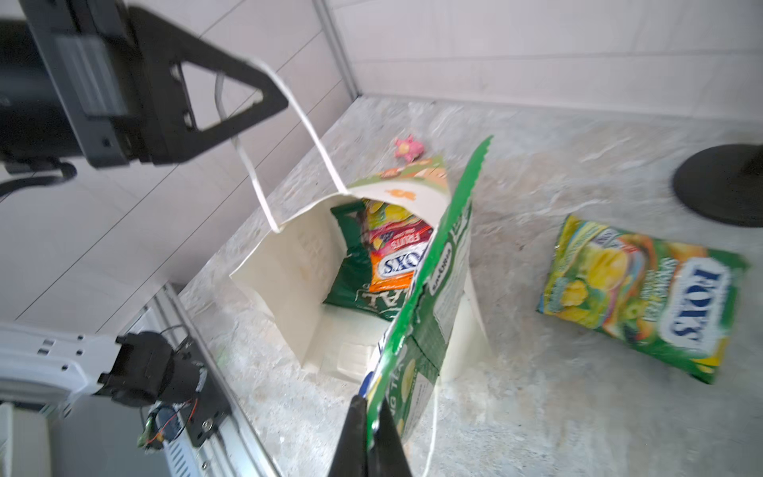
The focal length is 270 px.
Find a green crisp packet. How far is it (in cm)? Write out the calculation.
Location: (650, 290)
Edges: (627, 343), (657, 238)
Size in pixels = √((657 - 627)² + (343 - 238)²) = 109 px
Physical size ≈ 11.8 cm
Depth = focal length × physical size / size in pixels = 270 × 11.8 / 109 = 29.2 cm
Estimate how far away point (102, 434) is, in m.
0.502
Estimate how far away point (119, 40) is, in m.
0.127
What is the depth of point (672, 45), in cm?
36.2
